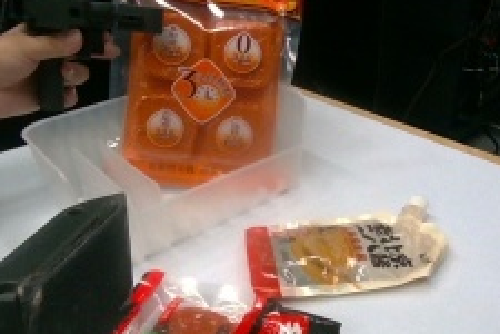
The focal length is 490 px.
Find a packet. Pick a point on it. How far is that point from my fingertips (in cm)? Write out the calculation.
Where the fingertips would meet: at (312, 227), depth ≈ 11.2 cm
Packet: at (207, 79), depth ≈ 46.9 cm
Ahead = object depth - fingertip depth = 46.9 - 11.2 = 35.7 cm
Right of the fingertips ≈ -7.4 cm
Down from the fingertips ≈ -12.3 cm
Total distance = √(ahead² + right² + down²) = √(35.7² + (-7.4)² + (-12.3)²) = 38.5 cm
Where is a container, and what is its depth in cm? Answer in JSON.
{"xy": [72, 145], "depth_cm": 46.3}
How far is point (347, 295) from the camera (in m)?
0.363
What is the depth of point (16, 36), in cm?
41.8
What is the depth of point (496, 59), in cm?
186.4
